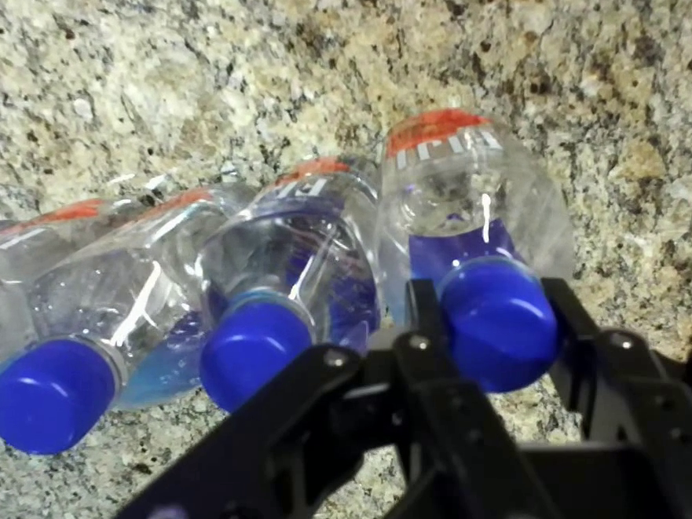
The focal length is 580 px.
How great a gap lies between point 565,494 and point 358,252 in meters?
0.125

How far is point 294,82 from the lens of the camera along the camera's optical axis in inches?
12.20

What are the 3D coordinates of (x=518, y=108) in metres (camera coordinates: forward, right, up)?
(0.299, 0.091, 0.080)

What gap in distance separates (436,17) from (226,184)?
0.463ft

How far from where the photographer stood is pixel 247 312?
6.54 inches

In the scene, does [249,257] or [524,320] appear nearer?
[524,320]

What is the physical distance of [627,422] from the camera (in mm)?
93

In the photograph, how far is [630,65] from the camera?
285mm

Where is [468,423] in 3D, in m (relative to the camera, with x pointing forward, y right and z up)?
(0.091, 0.020, -0.026)

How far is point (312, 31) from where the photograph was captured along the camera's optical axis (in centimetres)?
30.0

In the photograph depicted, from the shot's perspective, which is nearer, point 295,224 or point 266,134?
point 295,224

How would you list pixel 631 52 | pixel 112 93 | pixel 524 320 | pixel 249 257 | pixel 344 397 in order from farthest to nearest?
pixel 112 93 > pixel 631 52 > pixel 249 257 > pixel 524 320 > pixel 344 397

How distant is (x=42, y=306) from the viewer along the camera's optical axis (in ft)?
0.705

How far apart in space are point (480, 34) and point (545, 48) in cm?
3.4

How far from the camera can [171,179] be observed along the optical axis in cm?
33.7

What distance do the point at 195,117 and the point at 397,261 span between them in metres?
0.186

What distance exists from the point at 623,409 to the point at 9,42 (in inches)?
13.79

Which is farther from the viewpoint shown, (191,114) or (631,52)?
(191,114)

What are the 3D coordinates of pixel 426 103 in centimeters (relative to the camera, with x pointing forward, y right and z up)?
(30.4, 4.3, 8.3)

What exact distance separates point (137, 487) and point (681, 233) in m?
0.391

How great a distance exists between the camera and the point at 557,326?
0.466ft

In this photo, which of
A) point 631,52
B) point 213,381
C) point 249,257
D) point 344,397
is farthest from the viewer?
point 631,52

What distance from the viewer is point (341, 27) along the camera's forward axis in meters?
0.298
